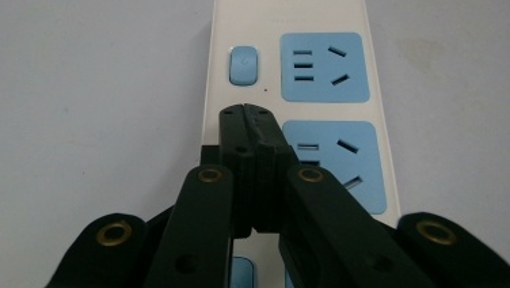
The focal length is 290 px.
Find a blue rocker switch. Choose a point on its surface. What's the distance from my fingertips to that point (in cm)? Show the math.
Where the fingertips would meet: at (249, 144), depth ≈ 11.2 cm
Blue rocker switch: at (243, 53), depth ≈ 12.7 cm
Forward = object depth - fingertip depth = 12.7 - 11.2 = 1.5 cm
Right of the fingertips ≈ -0.1 cm
Down from the fingertips ≈ -3.8 cm
Distance = √(forward² + right² + down²) = √(1.5² + (-0.1)² + (-3.8)²) = 4.1 cm
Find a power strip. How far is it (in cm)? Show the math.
Location: (293, 65)
Edges: (205, 103), (381, 103)
Size in pixels = 381 - 205 = 176 px
True size ≈ 7.0 cm
Depth = focal length · true size / size in pixels = 290 · 7.0 / 176 = 11.5 cm
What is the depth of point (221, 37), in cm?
13.4
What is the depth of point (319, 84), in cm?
11.9
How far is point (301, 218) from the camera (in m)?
0.07
